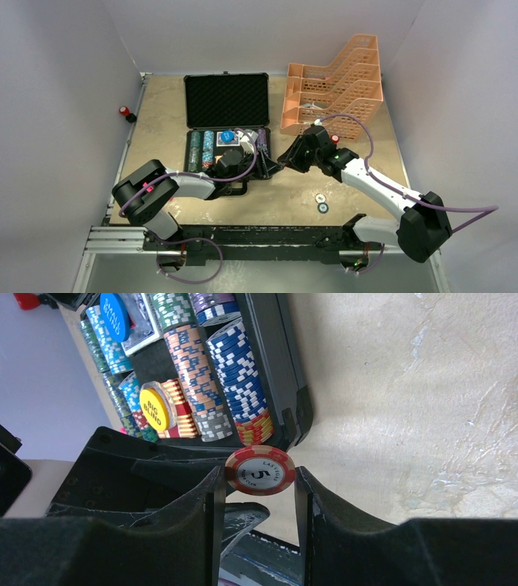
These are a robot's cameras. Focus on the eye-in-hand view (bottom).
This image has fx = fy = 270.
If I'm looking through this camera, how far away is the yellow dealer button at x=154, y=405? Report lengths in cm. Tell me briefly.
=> The estimated depth of the yellow dealer button at x=154, y=405 from the camera is 28.7 centimeters.
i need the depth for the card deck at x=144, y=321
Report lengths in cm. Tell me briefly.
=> The card deck at x=144, y=321 is at a depth of 26.0 centimeters.
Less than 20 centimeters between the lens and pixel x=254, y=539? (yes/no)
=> No
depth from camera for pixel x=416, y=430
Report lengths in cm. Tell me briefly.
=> From the viewpoint of this photo, pixel x=416, y=430 is 19.7 centimeters away.
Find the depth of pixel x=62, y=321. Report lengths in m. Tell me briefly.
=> Pixel x=62, y=321 lies at roughly 0.599 meters from the camera.
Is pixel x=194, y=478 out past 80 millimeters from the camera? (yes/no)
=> Yes
